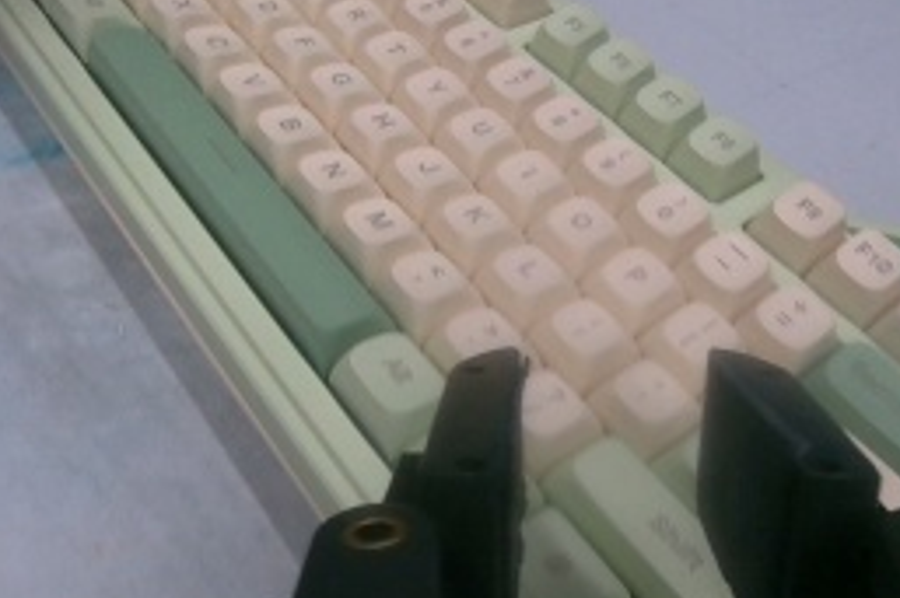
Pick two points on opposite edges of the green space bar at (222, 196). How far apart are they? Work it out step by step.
Physical size ≈ 1.8 cm
Endpoints: (197, 216), (260, 166)
Size in pixels = √((260 - 197)² + (216 - 166)²) = 80 px
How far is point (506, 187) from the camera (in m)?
0.18
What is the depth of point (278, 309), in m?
0.15
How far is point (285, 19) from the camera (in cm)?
20.2
